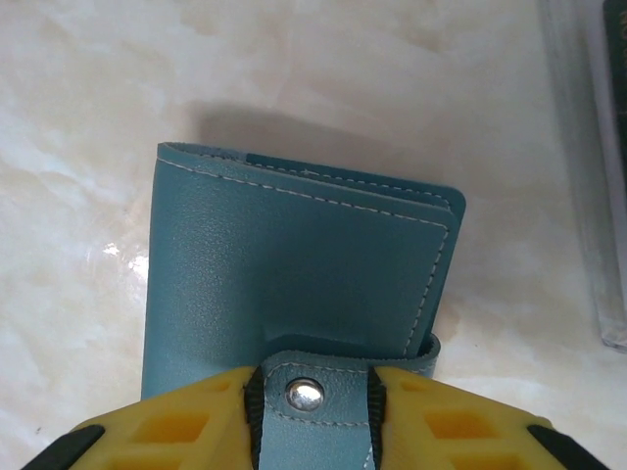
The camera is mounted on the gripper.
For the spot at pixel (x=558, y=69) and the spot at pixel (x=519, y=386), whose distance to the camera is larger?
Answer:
The spot at pixel (x=519, y=386)
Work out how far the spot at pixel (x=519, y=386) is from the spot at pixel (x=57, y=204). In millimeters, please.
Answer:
About 151 mm
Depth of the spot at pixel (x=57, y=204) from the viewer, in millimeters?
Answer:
About 114 mm
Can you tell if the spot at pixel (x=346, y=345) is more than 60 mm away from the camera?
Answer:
Yes
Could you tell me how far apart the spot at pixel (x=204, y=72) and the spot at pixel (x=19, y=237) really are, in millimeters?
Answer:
About 78 mm
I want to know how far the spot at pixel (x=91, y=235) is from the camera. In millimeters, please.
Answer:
About 116 mm
